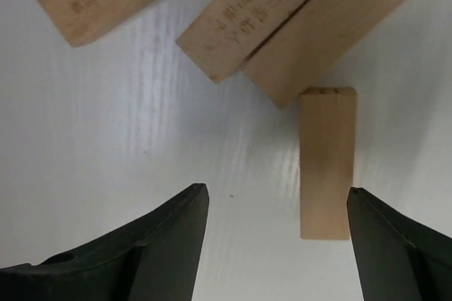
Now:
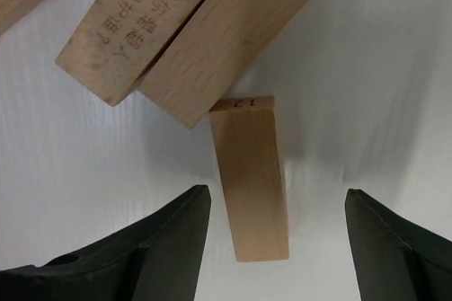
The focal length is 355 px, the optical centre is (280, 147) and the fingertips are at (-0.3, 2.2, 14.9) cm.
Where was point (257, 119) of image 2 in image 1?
[340, 105]
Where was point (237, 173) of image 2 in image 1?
[315, 155]
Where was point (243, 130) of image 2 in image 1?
[326, 115]
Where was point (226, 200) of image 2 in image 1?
[301, 180]
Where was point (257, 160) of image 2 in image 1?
[334, 144]
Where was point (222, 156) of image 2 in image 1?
[304, 138]
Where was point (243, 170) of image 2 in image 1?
[320, 152]
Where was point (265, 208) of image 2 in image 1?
[335, 190]
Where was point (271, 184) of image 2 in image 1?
[344, 168]
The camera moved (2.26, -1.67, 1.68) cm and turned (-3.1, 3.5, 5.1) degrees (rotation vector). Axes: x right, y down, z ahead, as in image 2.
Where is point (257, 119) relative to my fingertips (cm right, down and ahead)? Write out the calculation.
Same point in image 1: (340, 105)
Lens distortion: small
With the camera's turn undone = (340, 105) rotated by (3.1, -3.5, -5.1) degrees = (314, 82)
Disparity in x = 314 − 257 = 57 px
Pixels from centre = 314 − 280 = 34 px
Depth = (focal length × move right − pixels from centre × move ahead) / disparity = (355 × 2.26 − 34 × 1.68) / 57 = (802.3 − 57.12) / 57 = 745.18 / 57 = 13.1 cm
Right of the camera = (x − centre x) × depth / focal length = (257 − 280) × 13.1 / 355 = -0.8 cm
Down from the camera = (y − centre y) × depth / focal length = (119 − 147) × 13.1 / 355 = -1.0 cm
Offset = (right, down, depth) − fingertips = (-0.8, -1.0, 13.1) − (-0.3, 2.2, 14.9) = (-0.5, -3.2, -1.8) cm
Between the fingers? no
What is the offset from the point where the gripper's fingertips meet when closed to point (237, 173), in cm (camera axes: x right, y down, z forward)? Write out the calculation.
Same point in image 1: (315, 155)
Lens distortion: small
With the camera's turn undone = (315, 155) rotated by (3.1, -3.5, -5.1) degrees = (293, 134)
Disparity in x = 293 − 237 = 56 px
Pixels from centre = 293 − 280 = 13 px
Depth = (focal length × move right − pixels from centre × move ahead) / disparity = (355 × 2.26 − 13 × 1.68) / 56 = (802.3 − 21.84) / 56 = 780.46 / 56 = 13.9 cm
Right of the camera = (x − centre x) × depth / focal length = (237 − 280) × 13.9 / 355 = -1.7 cm
Down from the camera = (y − centre y) × depth / focal length = (173 − 147) × 13.9 / 355 = 1.0 cm
Offset = (right, down, depth) − fingertips = (-1.7, 1.0, 13.9) − (-0.3, 2.2, 14.9) = (-1.4, -1.2, -1.0) cm
Between the fingers? maybe
